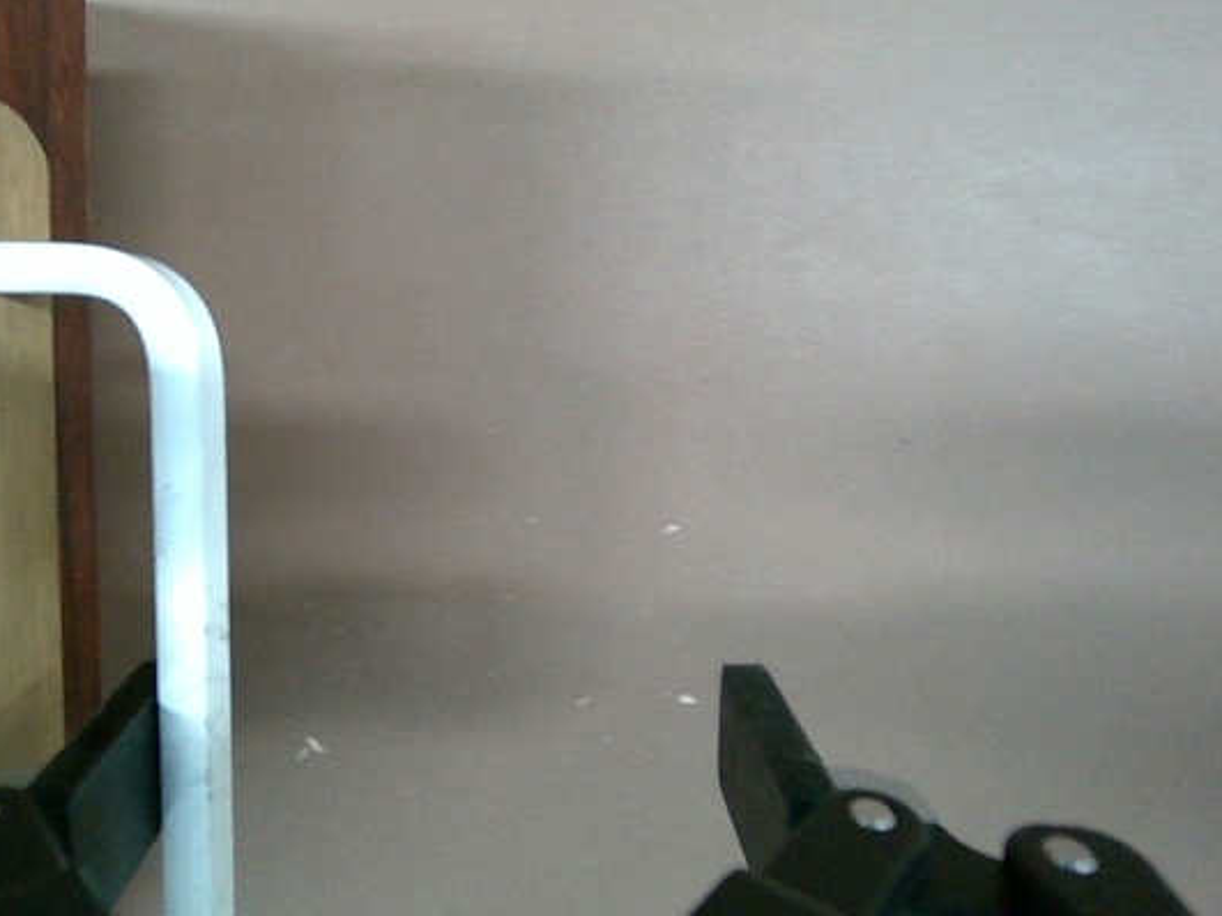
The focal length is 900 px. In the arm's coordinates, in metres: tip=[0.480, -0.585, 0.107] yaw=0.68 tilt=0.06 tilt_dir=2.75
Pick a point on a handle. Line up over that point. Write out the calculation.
Handle: at (187, 574)
Where the gripper would land: (492, 560)
Error right in the picture: about -0.036 m
Error up in the picture: about 0.035 m
Picture right, in the arm's axes = (cos(yaw), sin(yaw)) = (cos(0.68), sin(0.68)) = (0.778, 0.629)
Picture up, in the arm's axes = (-sin(yaw), cos(yaw)) = (-0.629, 0.778)
Move = error right * picture right + error up * picture up = -0.036 * (0.778, 0.629) + 0.035 * (-0.629, 0.778) = (-0.050, 0.005) m
Goal = tip + move = (0.480, -0.585) + (-0.050, 0.005) = (0.430, -0.580) m
Length of the move = sqrt((-0.050)^2 + 0.005^2) = 0.050 m
Lined up already (within 0.02 m)? 0.050 >= 0.02, so no
